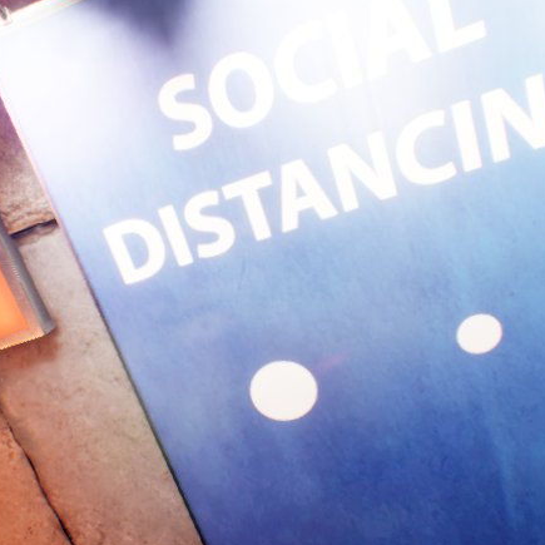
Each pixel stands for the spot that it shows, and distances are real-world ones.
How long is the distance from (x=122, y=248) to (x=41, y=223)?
1.00 metres

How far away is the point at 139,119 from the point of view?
175 cm

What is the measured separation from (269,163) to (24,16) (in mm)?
1259

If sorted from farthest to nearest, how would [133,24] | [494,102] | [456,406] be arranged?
1. [456,406]
2. [494,102]
3. [133,24]

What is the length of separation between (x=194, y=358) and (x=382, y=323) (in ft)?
3.18

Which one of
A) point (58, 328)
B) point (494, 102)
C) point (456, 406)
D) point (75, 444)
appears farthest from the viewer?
point (75, 444)

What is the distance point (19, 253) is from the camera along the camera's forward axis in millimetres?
2536

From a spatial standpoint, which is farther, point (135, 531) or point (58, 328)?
point (135, 531)

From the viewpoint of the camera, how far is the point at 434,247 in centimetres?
196

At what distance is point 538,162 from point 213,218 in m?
1.45

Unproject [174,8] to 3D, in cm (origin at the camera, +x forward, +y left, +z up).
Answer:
(164, 42, 112)

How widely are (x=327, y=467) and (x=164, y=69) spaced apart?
7.17 feet

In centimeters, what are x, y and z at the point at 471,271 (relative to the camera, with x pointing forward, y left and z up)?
(199, -92, 1)

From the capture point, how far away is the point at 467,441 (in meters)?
2.24

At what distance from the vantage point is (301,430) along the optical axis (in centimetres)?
220

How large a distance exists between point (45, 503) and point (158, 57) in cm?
343

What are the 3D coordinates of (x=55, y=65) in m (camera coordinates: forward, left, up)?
(1.68, 0.97, 0.92)

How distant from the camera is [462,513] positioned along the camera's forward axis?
7.74 feet

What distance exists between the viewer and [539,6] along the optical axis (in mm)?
1708

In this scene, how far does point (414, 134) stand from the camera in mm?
1819

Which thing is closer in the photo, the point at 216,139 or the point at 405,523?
the point at 216,139

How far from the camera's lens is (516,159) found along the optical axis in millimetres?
1863

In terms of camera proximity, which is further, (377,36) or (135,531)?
(135,531)
